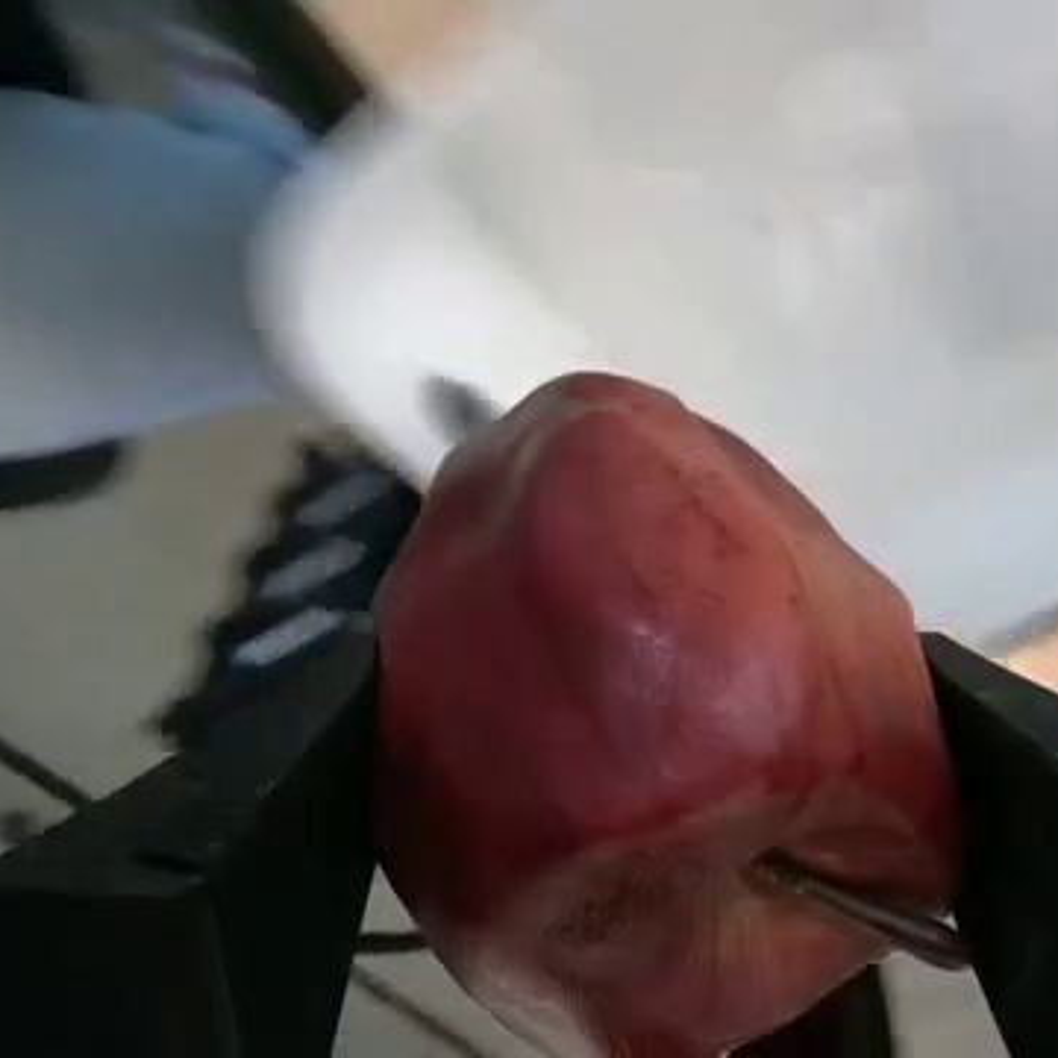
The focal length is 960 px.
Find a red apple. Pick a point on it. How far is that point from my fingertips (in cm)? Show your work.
Where the fingertips would meet: at (676, 693), depth ≈ 10.9 cm
Red apple: at (659, 721), depth ≈ 7.7 cm
Forward = object depth − fingertip depth = 7.7 − 10.9 = -3.2 cm
Right of the fingertips ≈ -0.4 cm
Down from the fingertips ≈ -0.3 cm
Total distance = √(forward² + right² + down²) = √((-3.2)² + (-0.4)² + (-0.3)²) = 3.2 cm
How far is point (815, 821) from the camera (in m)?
0.083
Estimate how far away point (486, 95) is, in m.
0.196
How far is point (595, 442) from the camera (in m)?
0.091
